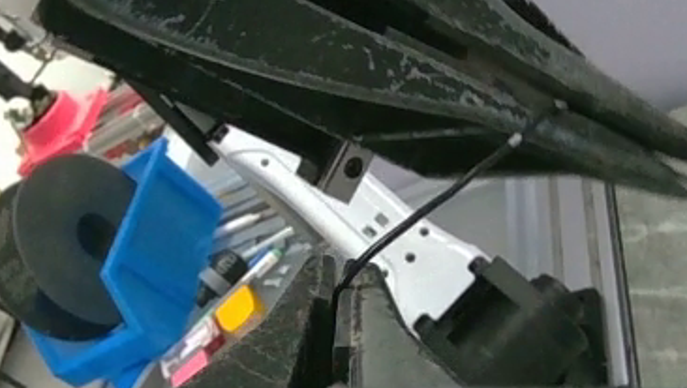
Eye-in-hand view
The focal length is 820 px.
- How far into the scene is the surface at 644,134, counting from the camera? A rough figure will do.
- 15cm
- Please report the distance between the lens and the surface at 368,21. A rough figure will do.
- 16cm
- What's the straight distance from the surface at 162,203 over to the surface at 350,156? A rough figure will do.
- 72cm
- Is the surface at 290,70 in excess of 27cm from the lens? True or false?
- false
